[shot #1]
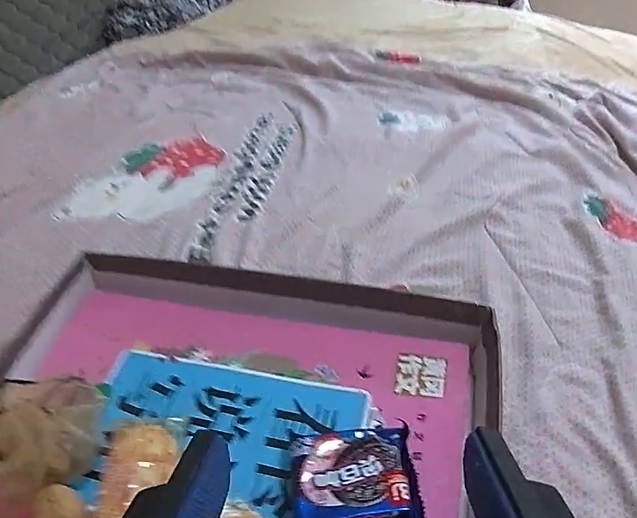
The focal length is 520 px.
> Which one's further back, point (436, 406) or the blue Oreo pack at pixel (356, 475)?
point (436, 406)
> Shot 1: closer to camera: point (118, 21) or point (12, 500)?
point (12, 500)
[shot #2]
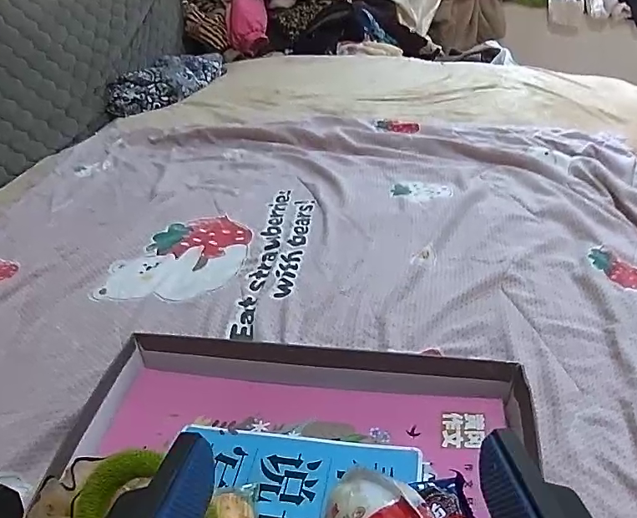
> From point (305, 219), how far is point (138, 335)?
0.248 m
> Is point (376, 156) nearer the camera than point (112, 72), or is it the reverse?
point (376, 156)
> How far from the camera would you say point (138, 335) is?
0.390 m
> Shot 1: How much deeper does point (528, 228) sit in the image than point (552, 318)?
0.076 m
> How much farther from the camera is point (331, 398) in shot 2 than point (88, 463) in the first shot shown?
0.113 m
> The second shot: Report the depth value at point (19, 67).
0.894 m
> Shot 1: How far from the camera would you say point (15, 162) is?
0.549 m
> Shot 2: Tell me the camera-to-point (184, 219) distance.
0.599 m
